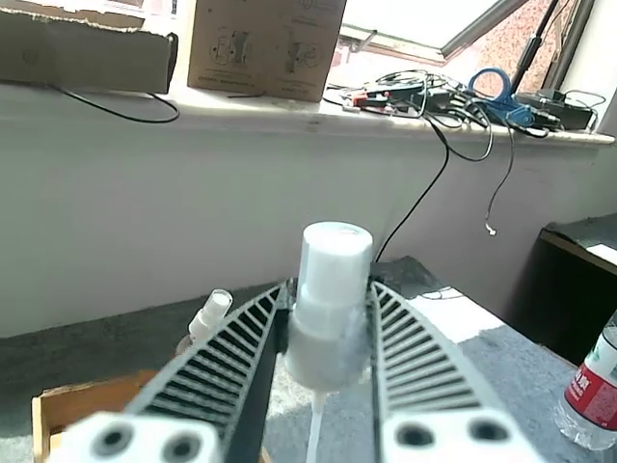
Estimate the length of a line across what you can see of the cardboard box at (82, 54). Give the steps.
Physical span ≈ 5.1 cm
Edges: (79, 88), (87, 21)
Span in the image = √((87 - 79)² + (88 - 21)²) = 67 px
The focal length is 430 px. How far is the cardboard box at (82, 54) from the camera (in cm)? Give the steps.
Distance = focal length × physical span / span in the image = 430 × 5.1 / 67 = 32.7 cm
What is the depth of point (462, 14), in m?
1.189
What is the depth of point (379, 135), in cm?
57.7
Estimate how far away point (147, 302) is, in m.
0.520
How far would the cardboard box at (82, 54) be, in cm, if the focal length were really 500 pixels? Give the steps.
Distance = focal length × physical span / span in the image = 500 × 5.1 / 67 = 38.1 cm
